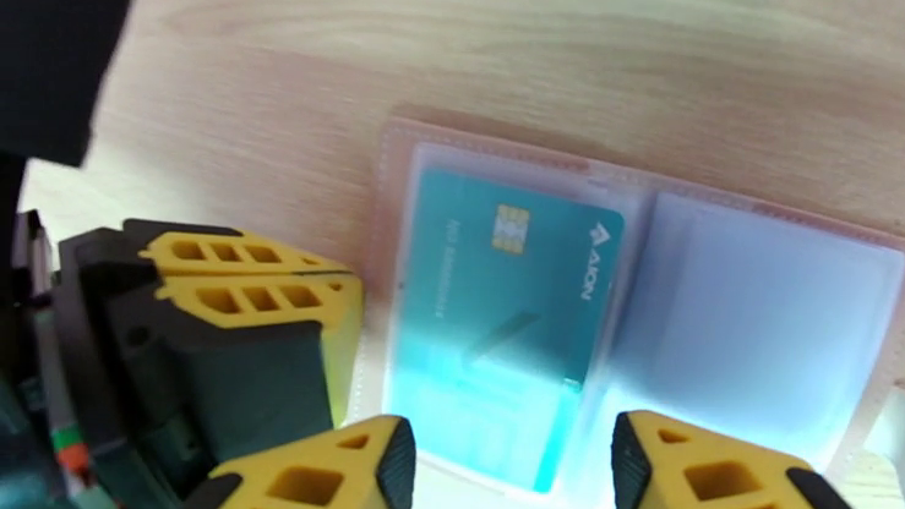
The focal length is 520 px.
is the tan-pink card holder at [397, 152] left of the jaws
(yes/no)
Yes

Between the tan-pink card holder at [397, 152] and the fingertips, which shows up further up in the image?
The tan-pink card holder at [397, 152] is further up in the image.

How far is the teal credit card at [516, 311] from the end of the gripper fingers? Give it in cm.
The teal credit card at [516, 311] is located 4.1 centimetres from the end effector's fingertips.

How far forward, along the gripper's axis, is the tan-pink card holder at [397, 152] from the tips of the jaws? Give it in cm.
The forward offset of the tan-pink card holder at [397, 152] from the gripper's fingertips along the approach axis is 7.5 centimetres.

